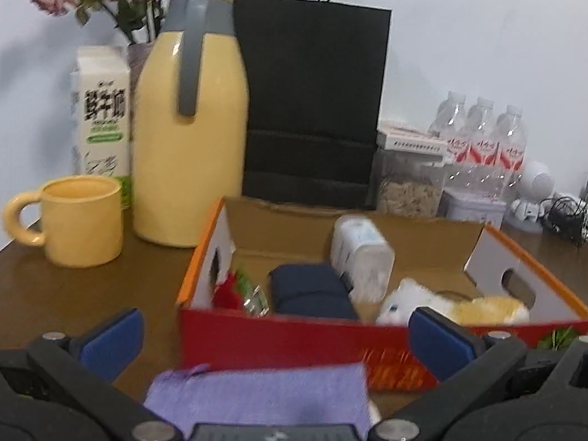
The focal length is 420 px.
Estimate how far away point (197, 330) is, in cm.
24.9
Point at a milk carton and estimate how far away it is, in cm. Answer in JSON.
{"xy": [101, 81], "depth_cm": 50.1}
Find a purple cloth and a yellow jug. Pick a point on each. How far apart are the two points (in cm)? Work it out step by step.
Purple cloth: pixel (321, 395), depth ≈ 24.3 cm
Yellow jug: pixel (190, 113), depth ≈ 42.2 cm
Gap across the image ≈ 24.7 cm
Depth gap = 42.2 - 24.3 = 17.9 cm
Total distance = √(gap across the image² + depth gap²) = √(24.7² + 17.9²) = 30.5 cm
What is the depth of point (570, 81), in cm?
67.2
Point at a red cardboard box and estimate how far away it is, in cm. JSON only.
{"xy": [451, 257], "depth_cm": 48.4}
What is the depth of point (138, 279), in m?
0.403
